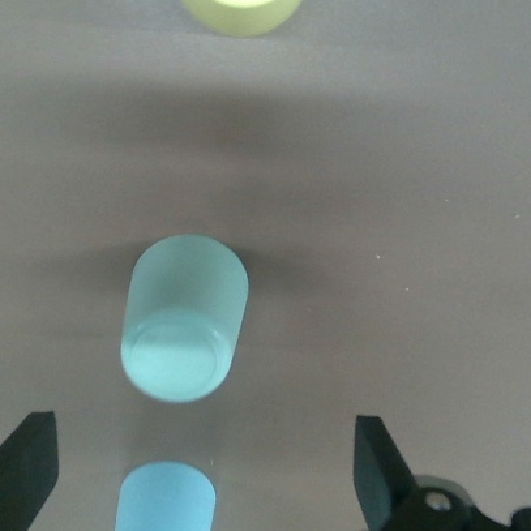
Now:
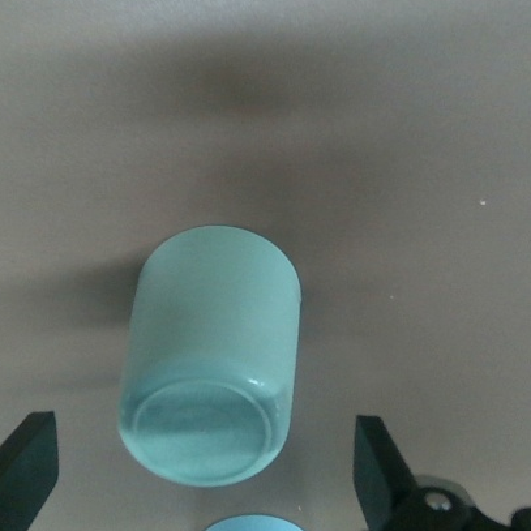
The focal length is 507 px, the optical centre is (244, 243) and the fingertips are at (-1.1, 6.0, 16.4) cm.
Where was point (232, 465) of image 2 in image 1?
[190, 383]
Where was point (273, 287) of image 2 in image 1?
[234, 283]
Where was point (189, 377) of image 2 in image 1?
[176, 321]
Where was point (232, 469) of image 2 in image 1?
[189, 387]
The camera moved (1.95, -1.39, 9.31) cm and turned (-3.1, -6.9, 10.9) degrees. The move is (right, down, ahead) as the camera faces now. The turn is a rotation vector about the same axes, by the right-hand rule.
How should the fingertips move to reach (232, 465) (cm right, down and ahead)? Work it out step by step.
Same point in image 1: (190, 383)
Lens distortion: small
With the camera's turn undone = (190, 383) rotated by (3.1, 6.9, -10.9) degrees = (276, 355)
Parallax in y = 355 - 465 = -110 px
Pixels from centre = 355 - 243 = 112 px
Depth = (focal length * move down - pixels from centre * move ahead) / parallax = (507 * (-1.39) - 112 * 9.31) / (-110) = (-704.73 - 1042.72) / (-110) = -1747.45 / (-110) = 15.9 cm
Right of the camera = (x - centre x) * depth / focal length = (232 - 244) * 15.9 / 507 = -0.4 cm
Down from the camera = (y - centre y) * depth / focal length = (465 - 243) * 15.9 / 507 = 7.0 cm
From the fingertips = (right, down, depth) - fingertips = (-0.4, 7.0, 15.9) - (-1.1, 6.0, 16.4) = (0.7, 1.0, -0.5) cm
Between the fingers? yes
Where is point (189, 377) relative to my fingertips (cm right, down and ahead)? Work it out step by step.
Same point in image 1: (176, 321)
Lens distortion: small
With the camera's turn undone = (176, 321) rotated by (3.1, 6.9, -10.9) degrees = (250, 298)
Parallax in y = 298 - 377 = -79 px
Pixels from centre = 298 - 243 = 55 px
Depth = (focal length * move down - pixels from centre * move ahead) / parallax = (507 * (-1.39) - 55 * 9.31) / (-79) = (-704.73 - 512.05) / (-79) = -1216.78 / (-79) = 15.4 cm
Right of the camera = (x - centre x) * depth / focal length = (189 - 244) * 15.4 / 507 = -1.7 cm
Down from the camera = (y - centre y) * depth / focal length = (377 - 243) * 15.4 / 507 = 4.1 cm
From the fingertips = (right, down, depth) - fingertips = (-1.7, 4.1, 15.4) - (-1.1, 6.0, 16.4) = (-0.6, -1.9, -1.0) cm
Between the fingers? no
